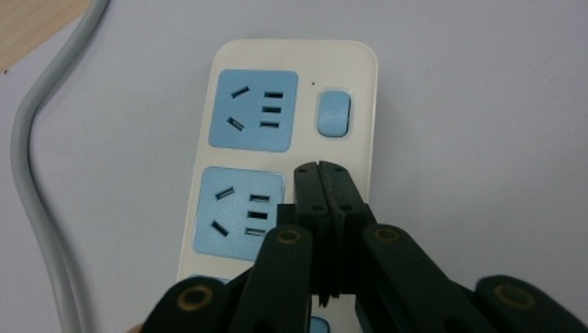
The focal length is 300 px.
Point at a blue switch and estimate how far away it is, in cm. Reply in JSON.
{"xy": [333, 114], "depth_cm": 11.4}
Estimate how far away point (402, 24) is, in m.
0.150
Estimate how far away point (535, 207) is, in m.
0.126
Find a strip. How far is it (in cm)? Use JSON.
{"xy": [278, 154], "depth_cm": 11.6}
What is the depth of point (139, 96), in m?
0.167
